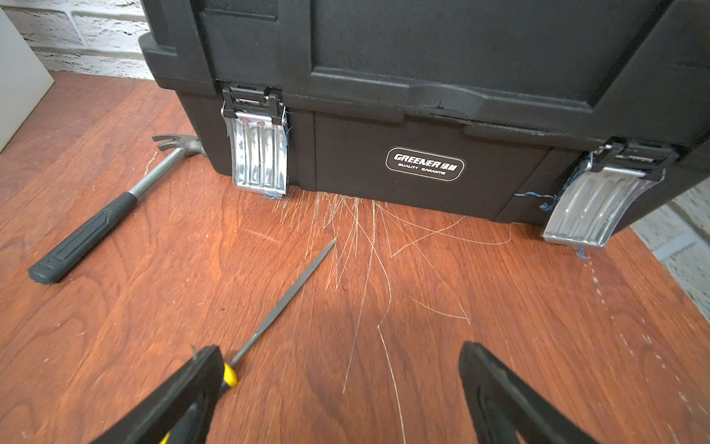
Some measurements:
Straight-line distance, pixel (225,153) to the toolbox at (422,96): 169 mm.
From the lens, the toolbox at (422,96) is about 153 mm away.
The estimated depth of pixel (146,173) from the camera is 249 mm.
